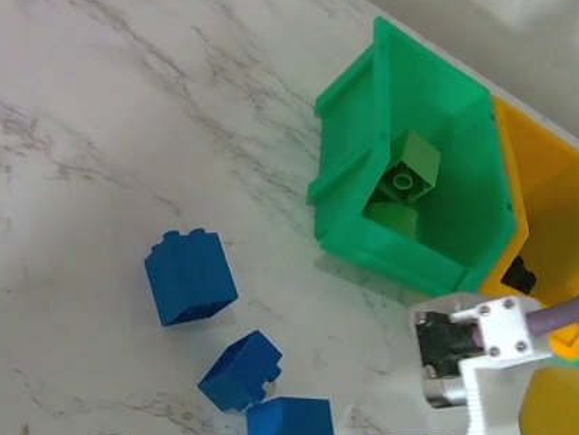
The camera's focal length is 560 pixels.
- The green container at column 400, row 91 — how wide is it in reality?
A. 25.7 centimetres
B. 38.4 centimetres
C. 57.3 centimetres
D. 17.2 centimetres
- D
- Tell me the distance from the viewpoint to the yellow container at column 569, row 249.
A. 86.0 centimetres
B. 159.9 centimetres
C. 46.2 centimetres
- C
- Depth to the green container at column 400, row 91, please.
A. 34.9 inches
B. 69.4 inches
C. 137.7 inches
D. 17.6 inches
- D
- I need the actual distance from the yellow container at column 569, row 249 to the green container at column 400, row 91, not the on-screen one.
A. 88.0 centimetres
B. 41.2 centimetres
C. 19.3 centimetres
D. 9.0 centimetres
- C
